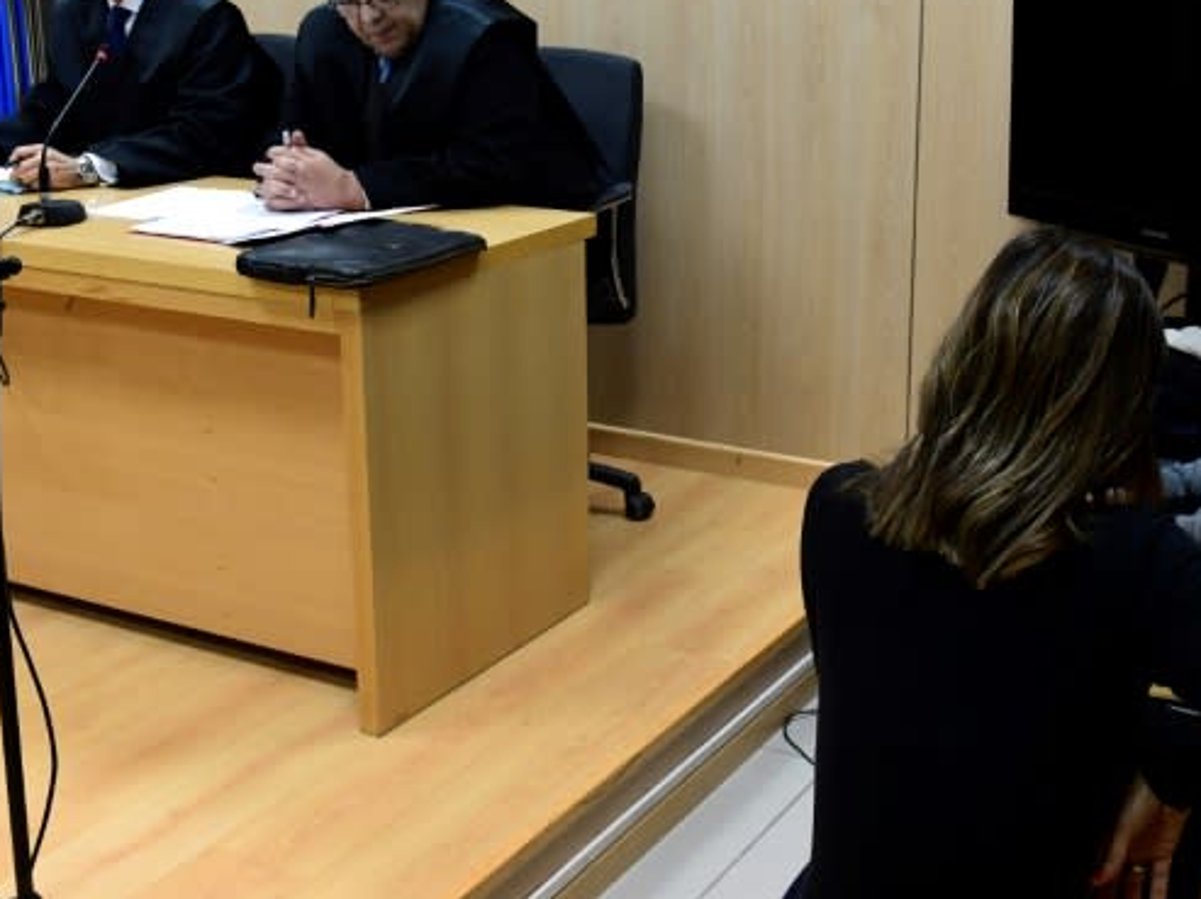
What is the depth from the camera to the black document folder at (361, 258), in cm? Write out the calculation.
Edges: (245, 277), (476, 235)
Real size parallel to the image plane ≈ 34.8 cm
Size in pixels = √((476 − 245)² + (277 − 235)²) = 235 px
Focal length ≈ 1770 px
Depth = focal length × real size ÷ size in pixels = 1770 × 34.8 ÷ 235 = 262.1 cm
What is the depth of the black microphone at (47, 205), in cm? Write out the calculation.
Edges: (106, 49), (37, 227)
Real size parallel to the image plane ≈ 31.9 cm
Size in pixels = √((106 − 37)² + (227 − 49)²) = 191 px
Depth = focal length × real size ÷ size in pixels = 1770 × 31.9 ÷ 191 = 295.6 cm
